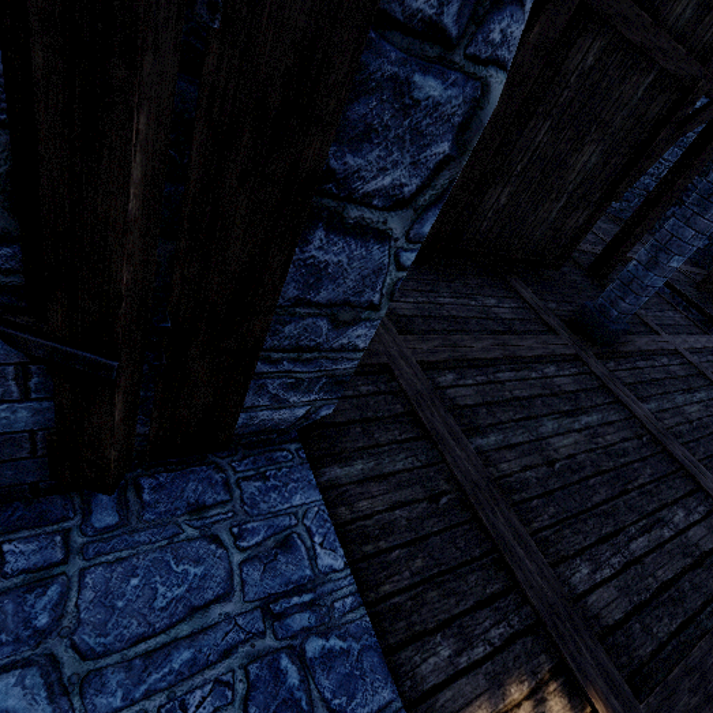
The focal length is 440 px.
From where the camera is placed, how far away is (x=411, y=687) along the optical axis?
209 centimetres

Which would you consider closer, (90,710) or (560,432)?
(90,710)

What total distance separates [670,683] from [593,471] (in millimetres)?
1601

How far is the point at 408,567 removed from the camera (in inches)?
99.1

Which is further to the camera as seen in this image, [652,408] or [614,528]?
[652,408]

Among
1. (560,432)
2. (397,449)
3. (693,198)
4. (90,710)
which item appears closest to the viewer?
(90,710)

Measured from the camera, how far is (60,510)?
2070 mm

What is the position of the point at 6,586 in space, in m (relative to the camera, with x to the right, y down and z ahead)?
(-1.38, 0.91, 1.81)

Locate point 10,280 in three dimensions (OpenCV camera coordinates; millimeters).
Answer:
(-1069, -237, 1414)

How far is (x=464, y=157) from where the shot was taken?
1.76 m

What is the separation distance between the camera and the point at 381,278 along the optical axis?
206 centimetres

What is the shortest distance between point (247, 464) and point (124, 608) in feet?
2.87

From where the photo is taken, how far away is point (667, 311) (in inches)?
333

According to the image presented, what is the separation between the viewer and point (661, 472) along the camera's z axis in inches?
166

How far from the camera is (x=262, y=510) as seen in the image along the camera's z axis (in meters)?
2.41

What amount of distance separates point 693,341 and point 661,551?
5.86 meters

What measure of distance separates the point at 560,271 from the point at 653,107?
283 centimetres

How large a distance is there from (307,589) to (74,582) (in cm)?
100

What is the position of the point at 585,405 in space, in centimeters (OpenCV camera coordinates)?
(248, 53, 459)

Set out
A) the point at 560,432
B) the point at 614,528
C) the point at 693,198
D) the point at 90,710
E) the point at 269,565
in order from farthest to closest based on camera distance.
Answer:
1. the point at 693,198
2. the point at 560,432
3. the point at 614,528
4. the point at 269,565
5. the point at 90,710

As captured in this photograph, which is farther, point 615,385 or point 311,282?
point 615,385

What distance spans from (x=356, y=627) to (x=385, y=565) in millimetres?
394

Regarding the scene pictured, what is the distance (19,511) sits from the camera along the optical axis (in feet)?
6.60
